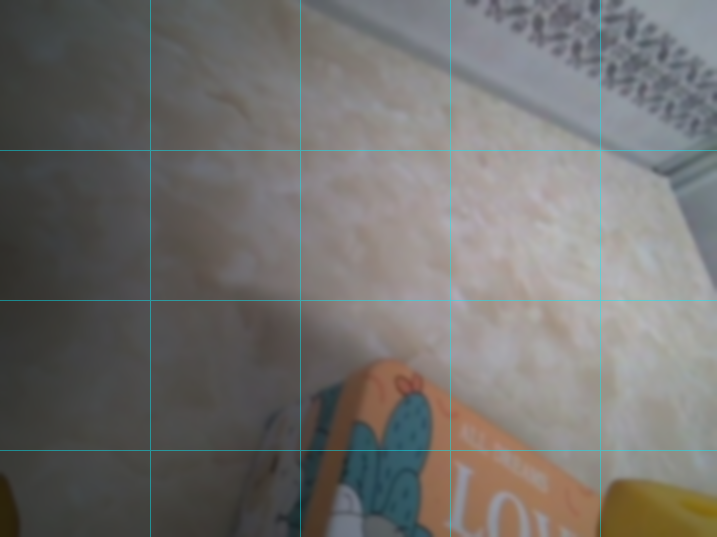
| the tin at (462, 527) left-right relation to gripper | Right. |
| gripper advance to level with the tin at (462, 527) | 8 centimeters. |
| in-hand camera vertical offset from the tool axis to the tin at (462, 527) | Down by 9 centimeters. |
